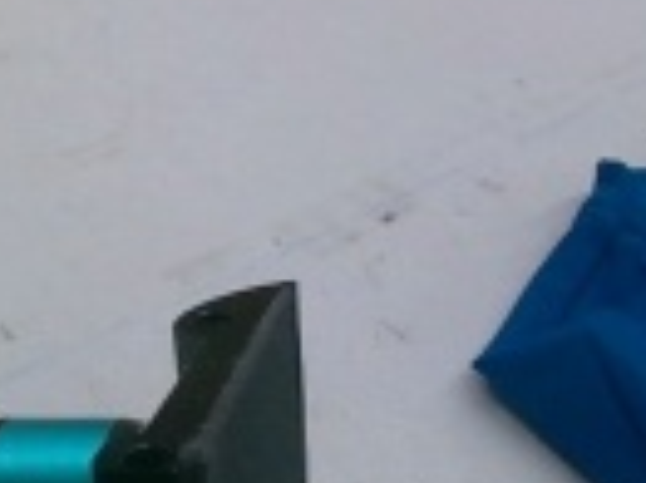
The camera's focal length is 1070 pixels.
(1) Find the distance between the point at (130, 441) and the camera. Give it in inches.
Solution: 3.2
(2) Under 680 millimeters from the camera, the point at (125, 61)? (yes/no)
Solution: yes
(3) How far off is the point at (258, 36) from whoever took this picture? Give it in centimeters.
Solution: 34.3
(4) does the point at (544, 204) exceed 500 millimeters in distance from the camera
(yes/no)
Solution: no
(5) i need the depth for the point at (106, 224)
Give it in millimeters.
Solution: 268
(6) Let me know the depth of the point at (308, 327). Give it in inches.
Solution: 9.6
